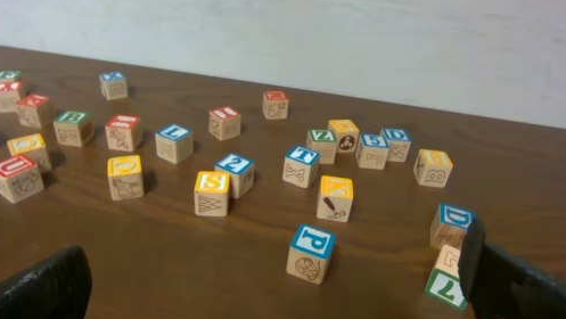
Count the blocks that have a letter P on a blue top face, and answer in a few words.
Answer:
Just one block
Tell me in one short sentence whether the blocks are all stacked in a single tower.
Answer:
No, the blocks are spread out across the table.
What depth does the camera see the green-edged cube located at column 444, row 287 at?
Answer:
About 0.295 meters.
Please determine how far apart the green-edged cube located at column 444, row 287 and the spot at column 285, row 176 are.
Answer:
Roughly 0.183 meters.
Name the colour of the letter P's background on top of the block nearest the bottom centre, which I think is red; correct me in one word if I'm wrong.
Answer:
Blue
